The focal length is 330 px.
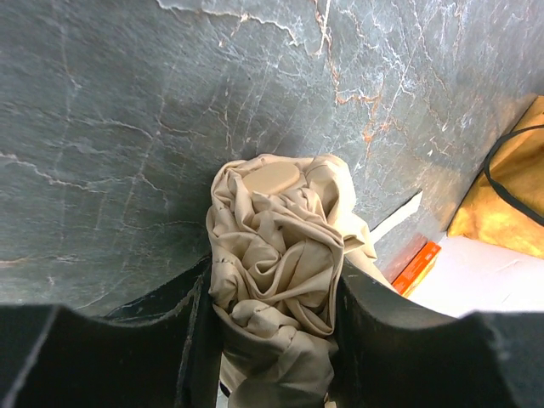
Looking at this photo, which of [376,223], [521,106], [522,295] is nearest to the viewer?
[376,223]

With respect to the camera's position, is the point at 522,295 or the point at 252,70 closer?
the point at 252,70

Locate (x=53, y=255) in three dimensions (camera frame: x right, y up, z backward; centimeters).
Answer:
(-6.4, -1.4, -9.4)

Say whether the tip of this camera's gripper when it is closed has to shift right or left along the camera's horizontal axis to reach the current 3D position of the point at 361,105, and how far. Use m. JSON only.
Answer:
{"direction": "right", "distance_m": 0.044}

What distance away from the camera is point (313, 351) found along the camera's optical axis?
9.3 centimetres

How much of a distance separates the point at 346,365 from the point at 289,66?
3.75 inches

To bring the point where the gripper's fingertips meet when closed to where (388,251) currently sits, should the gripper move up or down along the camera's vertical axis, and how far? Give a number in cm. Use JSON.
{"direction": "down", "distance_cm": 3.7}

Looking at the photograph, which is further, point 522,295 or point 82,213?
point 522,295

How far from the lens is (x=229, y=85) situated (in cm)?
10.3

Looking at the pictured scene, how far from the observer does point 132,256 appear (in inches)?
4.53

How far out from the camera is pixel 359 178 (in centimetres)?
21.6

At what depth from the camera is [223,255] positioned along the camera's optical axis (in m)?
0.102

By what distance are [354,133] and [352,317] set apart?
0.417 ft

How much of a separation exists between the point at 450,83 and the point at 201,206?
20.5 cm

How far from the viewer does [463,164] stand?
0.430m

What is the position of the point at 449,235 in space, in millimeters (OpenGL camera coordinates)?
(370, -65, -711)

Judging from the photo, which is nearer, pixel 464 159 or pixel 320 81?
pixel 320 81

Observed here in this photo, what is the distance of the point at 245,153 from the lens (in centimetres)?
12.6

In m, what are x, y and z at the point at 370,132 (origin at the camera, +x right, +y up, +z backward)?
(0.053, 0.041, -0.189)

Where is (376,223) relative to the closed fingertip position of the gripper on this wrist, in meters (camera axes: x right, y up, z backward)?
(0.092, 0.003, -0.152)

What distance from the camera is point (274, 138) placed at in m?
0.133

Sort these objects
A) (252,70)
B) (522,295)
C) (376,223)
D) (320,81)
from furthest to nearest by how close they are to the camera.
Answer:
(522,295)
(376,223)
(320,81)
(252,70)

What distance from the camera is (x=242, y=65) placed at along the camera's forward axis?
10.3cm

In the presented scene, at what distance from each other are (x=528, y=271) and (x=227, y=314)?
0.783m

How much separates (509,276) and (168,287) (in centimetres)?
78.8

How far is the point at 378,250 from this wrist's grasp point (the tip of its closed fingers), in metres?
0.246

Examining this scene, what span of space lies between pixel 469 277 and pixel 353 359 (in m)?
0.763
